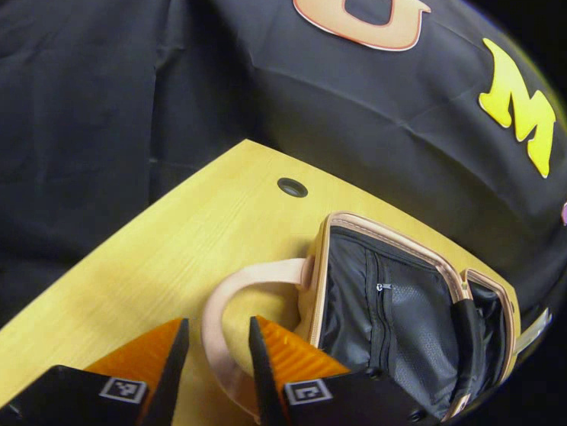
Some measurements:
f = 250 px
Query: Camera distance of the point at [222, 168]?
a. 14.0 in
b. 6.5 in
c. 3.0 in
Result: a. 14.0 in
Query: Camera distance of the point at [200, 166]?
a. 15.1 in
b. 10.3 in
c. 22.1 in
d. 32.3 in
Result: c. 22.1 in
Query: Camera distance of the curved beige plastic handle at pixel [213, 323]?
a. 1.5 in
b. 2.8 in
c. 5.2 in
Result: c. 5.2 in
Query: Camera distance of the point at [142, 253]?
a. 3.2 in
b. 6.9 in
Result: b. 6.9 in
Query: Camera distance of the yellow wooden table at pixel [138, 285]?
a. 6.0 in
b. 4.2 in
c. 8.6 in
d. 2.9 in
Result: a. 6.0 in
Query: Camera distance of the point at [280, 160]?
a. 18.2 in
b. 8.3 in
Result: a. 18.2 in
